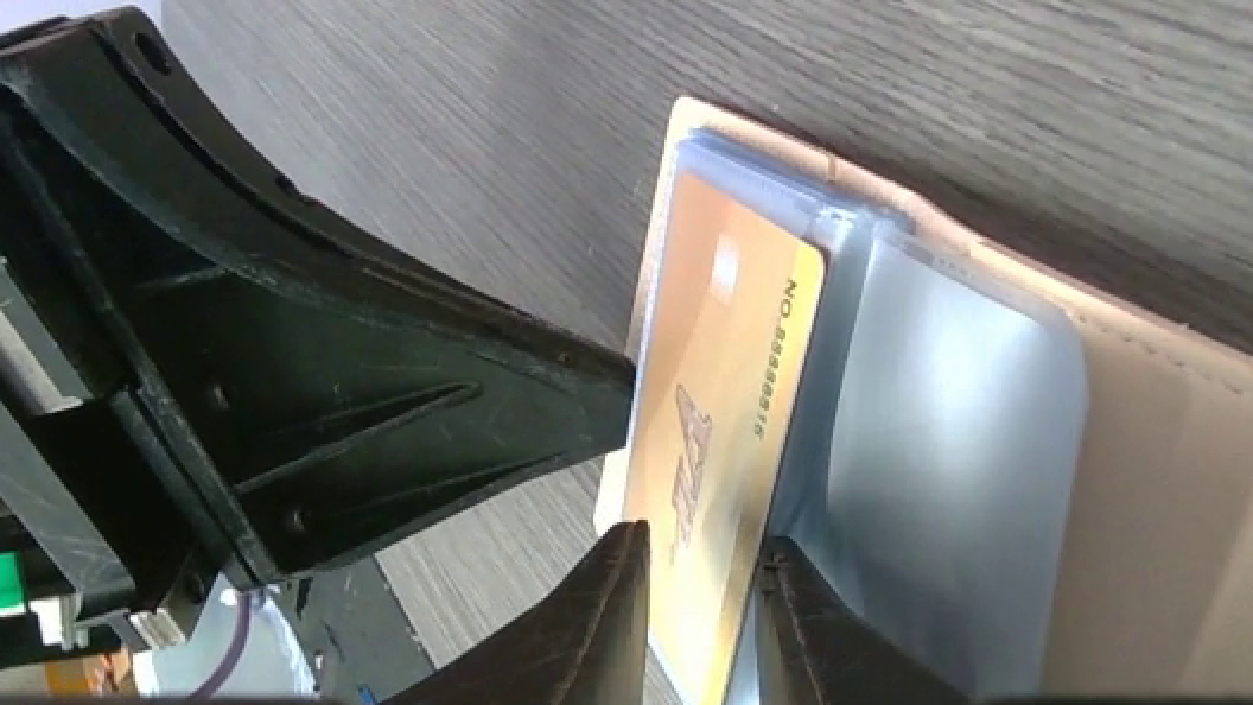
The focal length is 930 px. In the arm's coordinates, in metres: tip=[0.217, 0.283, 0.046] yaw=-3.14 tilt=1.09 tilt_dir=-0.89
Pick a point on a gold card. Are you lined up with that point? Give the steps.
Gold card: pixel (741, 283)
Going straight down, the gripper lands at: (720, 543)
Gap right in the picture: about 0.003 m
Gap up in the picture: about 0.042 m
Picture right, in the arm's axes = (cos(yaw), sin(yaw)) = (cos(-3.14), sin(-3.14)) = (-1.000, -0.002)
Picture up, in the arm's axes = (-sin(yaw), cos(yaw)) = (0.002, -1.000)
Move = gap right * picture right + gap up * picture up = 0.003 * (-1.000, -0.002) + 0.042 * (0.002, -1.000) = (-0.003, -0.042) m
Goal = tip + move = (0.217, 0.283) + (-0.003, -0.042) = (0.214, 0.241) m
Length of the move = sqrt((-0.003)^2 + (-0.042)^2) = 0.042 m
Lined up (within 0.02 m)? 0.042 >= 0.02, so no
